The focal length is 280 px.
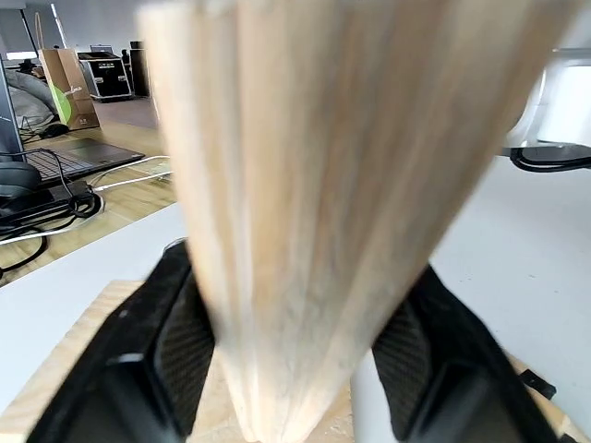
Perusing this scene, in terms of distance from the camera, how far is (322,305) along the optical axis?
60 millimetres

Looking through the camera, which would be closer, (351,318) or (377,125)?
(377,125)

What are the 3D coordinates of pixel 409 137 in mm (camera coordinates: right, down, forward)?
(18, -14, 43)

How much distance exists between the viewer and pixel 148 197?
1.880 feet

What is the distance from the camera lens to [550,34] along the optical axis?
38 millimetres

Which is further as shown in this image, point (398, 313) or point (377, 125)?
point (398, 313)

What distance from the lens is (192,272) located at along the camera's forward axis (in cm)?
6.5

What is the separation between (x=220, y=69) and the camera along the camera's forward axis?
39mm

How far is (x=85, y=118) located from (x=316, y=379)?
1296mm

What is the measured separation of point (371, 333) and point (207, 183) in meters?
0.051

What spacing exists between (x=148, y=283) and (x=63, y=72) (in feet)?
4.200

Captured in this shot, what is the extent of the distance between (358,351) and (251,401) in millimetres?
41

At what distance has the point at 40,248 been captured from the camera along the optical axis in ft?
1.386

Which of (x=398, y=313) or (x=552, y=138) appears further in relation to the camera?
(x=552, y=138)

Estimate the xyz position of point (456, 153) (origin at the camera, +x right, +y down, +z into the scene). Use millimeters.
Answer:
(26, -12, 44)

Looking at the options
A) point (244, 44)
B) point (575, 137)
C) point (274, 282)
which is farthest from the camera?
point (575, 137)

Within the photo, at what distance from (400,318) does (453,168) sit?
1.36 inches

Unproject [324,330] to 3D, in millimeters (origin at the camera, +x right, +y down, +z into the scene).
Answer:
(7, 23, 64)

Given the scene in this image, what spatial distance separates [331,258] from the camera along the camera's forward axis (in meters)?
0.055

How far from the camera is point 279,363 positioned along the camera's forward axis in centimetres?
7.1

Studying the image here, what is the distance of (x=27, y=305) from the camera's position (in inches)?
12.37

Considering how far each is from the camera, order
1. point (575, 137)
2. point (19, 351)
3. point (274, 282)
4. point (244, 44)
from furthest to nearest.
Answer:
point (19, 351), point (575, 137), point (274, 282), point (244, 44)
